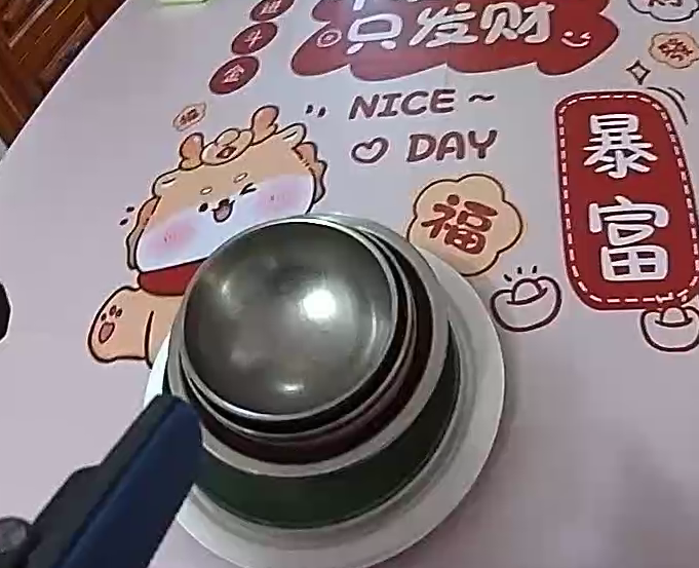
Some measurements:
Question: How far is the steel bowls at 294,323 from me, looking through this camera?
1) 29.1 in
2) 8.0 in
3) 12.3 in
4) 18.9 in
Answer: 3

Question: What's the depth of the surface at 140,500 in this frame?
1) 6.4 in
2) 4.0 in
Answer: 2

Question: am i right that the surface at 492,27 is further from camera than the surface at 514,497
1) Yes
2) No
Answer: 1

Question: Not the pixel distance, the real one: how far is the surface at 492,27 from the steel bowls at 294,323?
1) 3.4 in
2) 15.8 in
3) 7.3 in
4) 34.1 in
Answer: 2

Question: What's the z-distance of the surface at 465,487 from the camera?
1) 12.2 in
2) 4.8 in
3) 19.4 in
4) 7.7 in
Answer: 1

